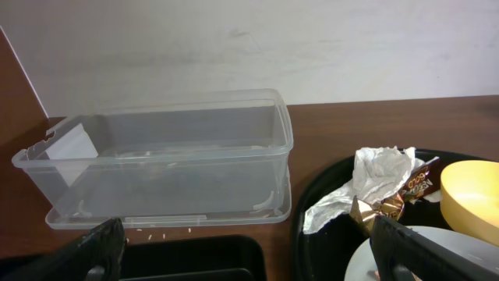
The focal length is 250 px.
| sideways and up-down fingertip shift to the black tray near (323, 250) (cm) | 7.8 to the right / 14.9 down |
| end effector to the black tray near (323, 250) axial (cm) | 11.9 |
